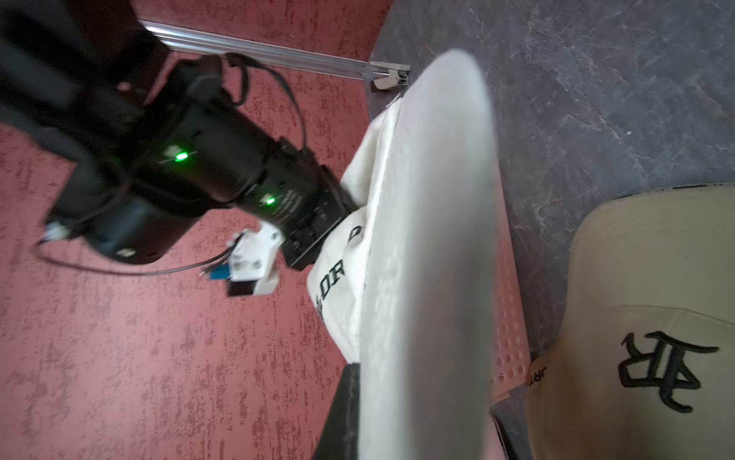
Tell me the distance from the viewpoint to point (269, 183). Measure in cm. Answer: It's 18.3 centimetres away.
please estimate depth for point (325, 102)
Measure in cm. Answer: 73.4 centimetres or so.
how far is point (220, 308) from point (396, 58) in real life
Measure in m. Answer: It's about 0.618 metres.
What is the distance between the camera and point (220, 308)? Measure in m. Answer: Somewhere near 0.526 metres.
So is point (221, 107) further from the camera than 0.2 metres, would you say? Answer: no
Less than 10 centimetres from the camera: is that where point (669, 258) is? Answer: no
